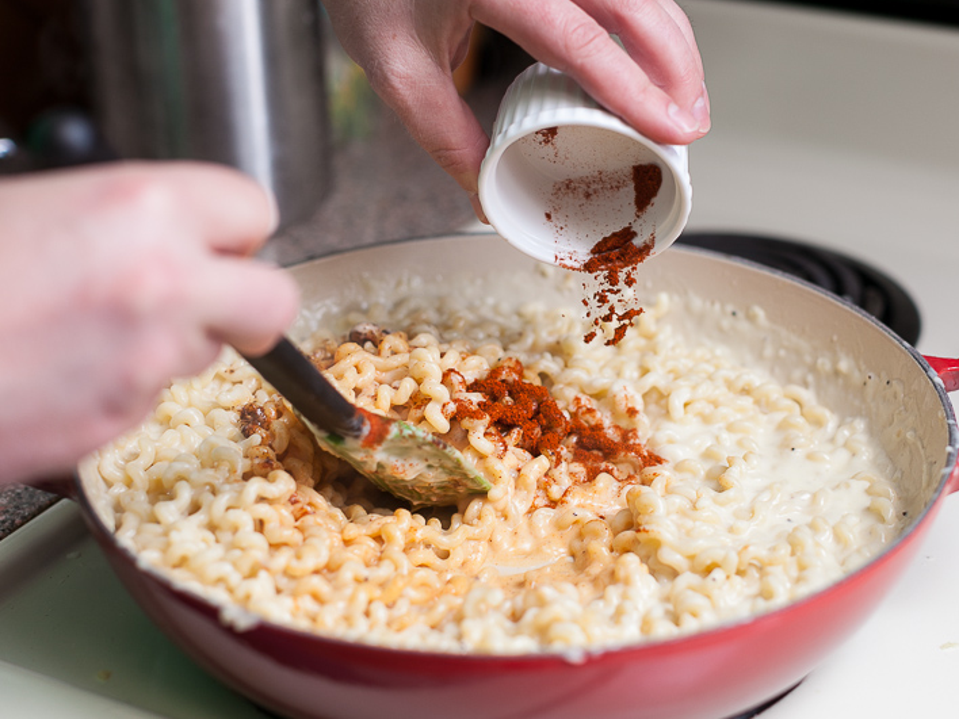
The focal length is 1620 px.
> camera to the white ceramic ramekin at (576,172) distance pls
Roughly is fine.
24 inches.
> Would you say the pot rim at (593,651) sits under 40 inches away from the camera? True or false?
True.
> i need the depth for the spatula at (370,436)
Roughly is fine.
22 inches.
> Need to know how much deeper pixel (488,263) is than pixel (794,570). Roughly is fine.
6 inches.
